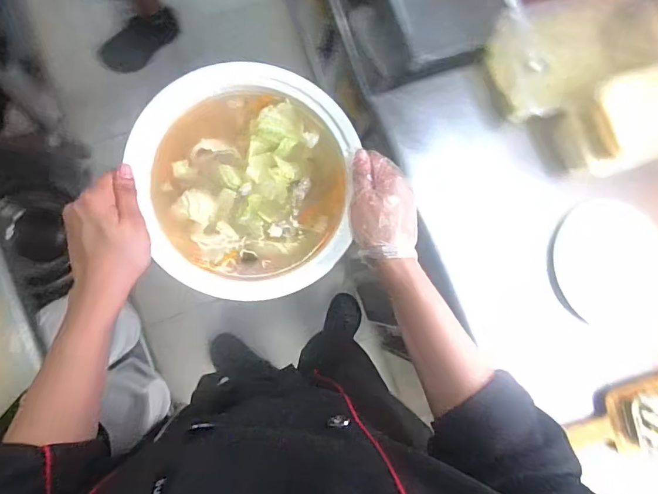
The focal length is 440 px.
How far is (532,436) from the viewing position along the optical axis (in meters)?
0.37

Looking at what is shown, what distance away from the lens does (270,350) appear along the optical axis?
132.8cm

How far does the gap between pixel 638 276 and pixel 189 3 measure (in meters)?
1.64

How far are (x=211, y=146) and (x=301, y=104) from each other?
0.10 m

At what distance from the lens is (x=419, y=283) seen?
1.315ft

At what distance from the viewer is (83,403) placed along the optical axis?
14.10 inches

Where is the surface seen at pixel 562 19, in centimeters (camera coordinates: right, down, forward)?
(34.5, -33.6, 64.5)

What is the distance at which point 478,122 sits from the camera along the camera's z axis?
2.364 feet

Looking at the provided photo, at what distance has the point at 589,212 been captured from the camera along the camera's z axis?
0.81 meters

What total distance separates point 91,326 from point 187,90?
23.6 centimetres

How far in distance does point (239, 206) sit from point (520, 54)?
507 millimetres

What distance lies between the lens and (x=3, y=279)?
21.77 inches

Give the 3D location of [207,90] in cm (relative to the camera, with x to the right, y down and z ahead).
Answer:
(-12.1, -15.7, 43.6)

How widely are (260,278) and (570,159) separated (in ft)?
1.76

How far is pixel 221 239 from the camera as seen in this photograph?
438 mm

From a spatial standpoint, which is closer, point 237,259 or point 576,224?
point 237,259

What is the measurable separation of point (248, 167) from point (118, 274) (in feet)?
0.54

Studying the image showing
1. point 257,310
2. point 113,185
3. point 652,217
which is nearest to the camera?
point 113,185

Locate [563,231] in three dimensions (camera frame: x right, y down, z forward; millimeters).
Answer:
(443, -29, 823)

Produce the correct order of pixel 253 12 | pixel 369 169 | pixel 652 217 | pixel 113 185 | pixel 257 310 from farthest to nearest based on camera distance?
pixel 253 12 → pixel 257 310 → pixel 652 217 → pixel 369 169 → pixel 113 185

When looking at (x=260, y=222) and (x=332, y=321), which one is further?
(x=332, y=321)

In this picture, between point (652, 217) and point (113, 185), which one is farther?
point (652, 217)

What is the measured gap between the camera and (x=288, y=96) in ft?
1.49
